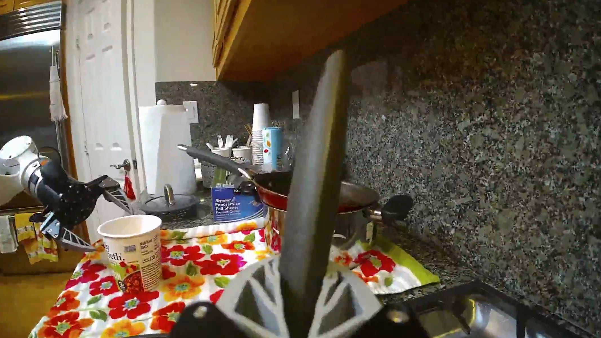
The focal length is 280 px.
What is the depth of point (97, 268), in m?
0.422
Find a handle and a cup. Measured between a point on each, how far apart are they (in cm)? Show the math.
Handle: pixel (207, 156), depth ≈ 53.6 cm
Cup: pixel (132, 240), depth ≈ 34.4 cm
Offset across the image ≈ 13.3 cm
Depth offset = 53.6 - 34.4 = 19.2 cm
Straight-line distance = √(offset across the image² + depth offset²) = √(13.3² + 19.2²) = 23.4 cm
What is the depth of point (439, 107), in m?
0.448
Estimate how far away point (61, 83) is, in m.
1.722
